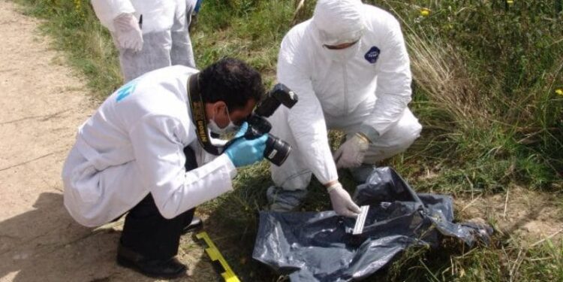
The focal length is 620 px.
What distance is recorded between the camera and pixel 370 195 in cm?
308

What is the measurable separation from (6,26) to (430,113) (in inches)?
180

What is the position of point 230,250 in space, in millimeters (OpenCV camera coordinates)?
(-258, 558, 3174)

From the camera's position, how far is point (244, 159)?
103 inches

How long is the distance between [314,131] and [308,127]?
0.04m

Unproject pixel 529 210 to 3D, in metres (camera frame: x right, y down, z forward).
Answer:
(1.24, 0.35, 3.12)

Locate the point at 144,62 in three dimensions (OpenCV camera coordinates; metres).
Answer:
(-0.80, -0.46, 3.64)

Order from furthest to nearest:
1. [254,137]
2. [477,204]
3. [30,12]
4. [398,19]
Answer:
[30,12] > [398,19] > [477,204] > [254,137]

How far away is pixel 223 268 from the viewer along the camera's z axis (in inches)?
119

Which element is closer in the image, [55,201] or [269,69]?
[55,201]

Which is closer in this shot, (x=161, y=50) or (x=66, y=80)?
(x=161, y=50)

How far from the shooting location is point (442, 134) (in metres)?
3.66

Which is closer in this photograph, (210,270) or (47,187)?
(210,270)

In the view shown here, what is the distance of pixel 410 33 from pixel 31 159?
260 centimetres

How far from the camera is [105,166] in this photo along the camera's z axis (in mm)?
2711

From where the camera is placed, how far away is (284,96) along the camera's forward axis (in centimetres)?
262

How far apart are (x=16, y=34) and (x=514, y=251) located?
17.0 feet

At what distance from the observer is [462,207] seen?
3184 mm

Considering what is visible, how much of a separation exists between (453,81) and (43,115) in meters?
2.86

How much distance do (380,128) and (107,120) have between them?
4.33ft

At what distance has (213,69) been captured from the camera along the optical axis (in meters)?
2.46

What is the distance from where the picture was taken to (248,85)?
96.7 inches

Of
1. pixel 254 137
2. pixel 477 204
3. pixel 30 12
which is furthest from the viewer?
pixel 30 12
